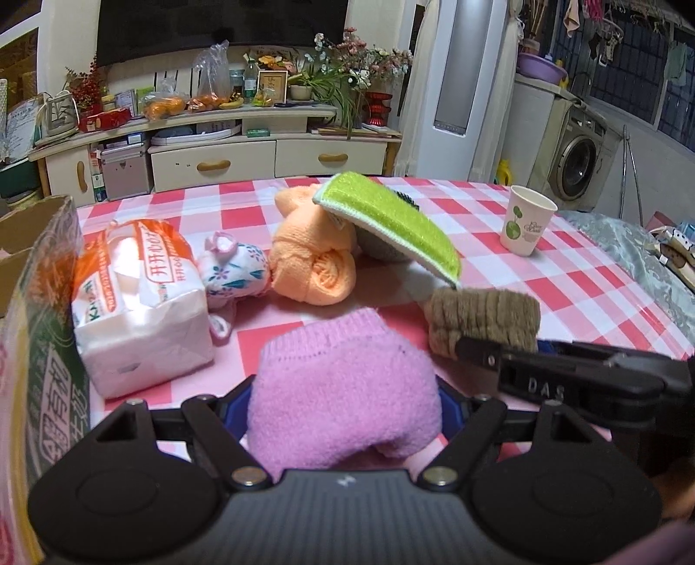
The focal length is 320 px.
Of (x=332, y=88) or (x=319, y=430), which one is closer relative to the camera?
(x=319, y=430)

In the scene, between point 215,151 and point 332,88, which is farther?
point 332,88

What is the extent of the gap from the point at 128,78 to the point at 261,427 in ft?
5.317

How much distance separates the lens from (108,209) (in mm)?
356

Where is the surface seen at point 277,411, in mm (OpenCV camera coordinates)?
(-23, 36, 104)

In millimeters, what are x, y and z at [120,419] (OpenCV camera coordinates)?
(-65, 33, 73)

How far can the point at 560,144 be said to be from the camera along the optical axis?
1.331 meters

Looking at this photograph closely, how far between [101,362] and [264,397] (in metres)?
0.119

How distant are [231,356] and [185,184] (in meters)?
1.180

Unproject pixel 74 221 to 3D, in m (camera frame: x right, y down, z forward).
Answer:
(-0.211, -0.065, 0.179)

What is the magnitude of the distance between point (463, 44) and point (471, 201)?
115.2 cm

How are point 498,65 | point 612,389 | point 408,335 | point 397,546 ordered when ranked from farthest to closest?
point 498,65 > point 408,335 > point 612,389 > point 397,546

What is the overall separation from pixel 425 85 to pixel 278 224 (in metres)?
1.274

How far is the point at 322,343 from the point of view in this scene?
118mm

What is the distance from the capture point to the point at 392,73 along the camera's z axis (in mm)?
1238

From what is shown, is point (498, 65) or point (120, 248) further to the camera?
point (498, 65)

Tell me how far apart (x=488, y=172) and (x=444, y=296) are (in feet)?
4.973

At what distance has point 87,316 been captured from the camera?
5.57 inches

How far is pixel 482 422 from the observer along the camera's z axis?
3.08 inches

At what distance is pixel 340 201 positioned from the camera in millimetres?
194

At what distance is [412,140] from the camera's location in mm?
1347

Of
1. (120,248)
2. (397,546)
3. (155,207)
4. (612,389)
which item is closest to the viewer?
(397,546)

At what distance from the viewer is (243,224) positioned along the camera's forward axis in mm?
349
